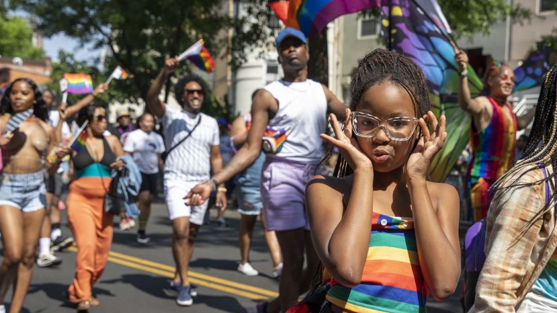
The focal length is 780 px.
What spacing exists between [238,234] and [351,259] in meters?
11.3

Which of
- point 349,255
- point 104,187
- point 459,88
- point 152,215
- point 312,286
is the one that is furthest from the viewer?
point 152,215

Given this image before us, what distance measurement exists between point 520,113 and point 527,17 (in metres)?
2.61

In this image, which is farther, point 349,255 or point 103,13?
point 103,13

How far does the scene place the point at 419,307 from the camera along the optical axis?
7.96 ft

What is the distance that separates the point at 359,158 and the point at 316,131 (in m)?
3.32

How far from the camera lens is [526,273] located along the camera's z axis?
8.55 feet

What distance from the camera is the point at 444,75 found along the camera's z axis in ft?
21.1

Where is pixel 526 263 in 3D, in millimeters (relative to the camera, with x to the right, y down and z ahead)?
(833, 360, 2583)

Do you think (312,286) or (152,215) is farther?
(152,215)

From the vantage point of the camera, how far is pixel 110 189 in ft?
26.1

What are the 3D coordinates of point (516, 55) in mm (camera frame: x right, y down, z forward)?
(7937, -3382, 25780)

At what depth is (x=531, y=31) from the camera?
82.9 feet

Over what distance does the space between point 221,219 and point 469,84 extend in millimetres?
8858

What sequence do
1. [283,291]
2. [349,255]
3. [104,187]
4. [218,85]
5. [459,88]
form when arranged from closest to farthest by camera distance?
[349,255] → [283,291] → [459,88] → [104,187] → [218,85]

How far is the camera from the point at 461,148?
651cm

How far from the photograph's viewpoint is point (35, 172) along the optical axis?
21.5 ft

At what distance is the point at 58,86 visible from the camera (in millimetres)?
39849

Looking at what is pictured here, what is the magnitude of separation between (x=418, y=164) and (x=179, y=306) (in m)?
5.44

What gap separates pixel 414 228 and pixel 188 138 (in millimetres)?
5457

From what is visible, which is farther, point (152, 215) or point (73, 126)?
point (152, 215)

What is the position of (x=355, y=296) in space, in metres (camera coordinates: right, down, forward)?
(0.24, 0.43, 2.40)

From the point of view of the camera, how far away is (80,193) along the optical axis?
25.7 ft
